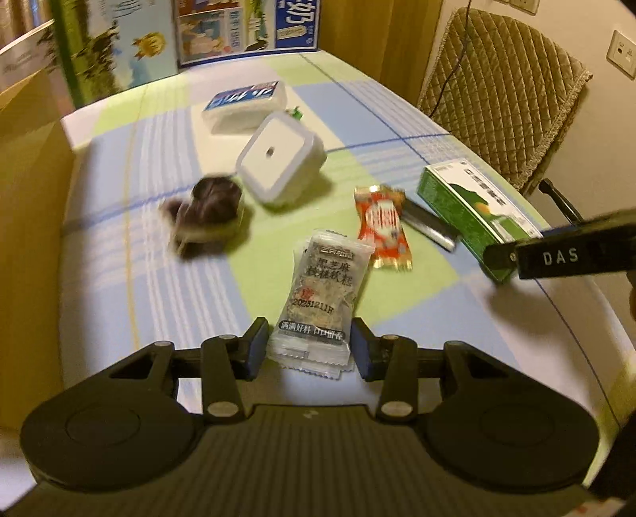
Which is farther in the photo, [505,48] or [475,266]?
[505,48]

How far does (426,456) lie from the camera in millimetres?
44

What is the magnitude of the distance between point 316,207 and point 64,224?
0.785ft

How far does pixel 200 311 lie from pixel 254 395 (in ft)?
0.209

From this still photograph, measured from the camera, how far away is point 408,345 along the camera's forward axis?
0.307 ft

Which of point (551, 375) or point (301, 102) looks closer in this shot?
point (551, 375)

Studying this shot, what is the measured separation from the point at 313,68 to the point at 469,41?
0.497 m

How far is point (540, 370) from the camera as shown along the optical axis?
15.4 centimetres

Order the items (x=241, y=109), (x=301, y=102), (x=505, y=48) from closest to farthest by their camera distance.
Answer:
1. (x=241, y=109)
2. (x=301, y=102)
3. (x=505, y=48)

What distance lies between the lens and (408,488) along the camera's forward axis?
0.037 m

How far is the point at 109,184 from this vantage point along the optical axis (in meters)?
0.244

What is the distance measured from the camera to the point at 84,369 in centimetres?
13.9

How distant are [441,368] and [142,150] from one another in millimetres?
336

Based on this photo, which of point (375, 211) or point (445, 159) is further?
point (445, 159)

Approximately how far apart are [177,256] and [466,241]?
0.735 ft

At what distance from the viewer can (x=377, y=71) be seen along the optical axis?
2.417 feet

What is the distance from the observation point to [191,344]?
162mm

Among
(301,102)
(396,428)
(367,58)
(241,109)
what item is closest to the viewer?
(396,428)

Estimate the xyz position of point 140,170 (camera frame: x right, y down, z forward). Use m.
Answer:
(-0.173, -0.084, 0.257)

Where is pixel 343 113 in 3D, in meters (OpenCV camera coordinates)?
(0.042, -0.175, 0.342)

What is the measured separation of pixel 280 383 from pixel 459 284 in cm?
14.4

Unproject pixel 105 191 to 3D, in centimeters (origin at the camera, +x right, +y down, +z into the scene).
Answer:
(-20.2, -6.0, 23.7)

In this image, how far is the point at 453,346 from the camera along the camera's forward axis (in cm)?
8.8
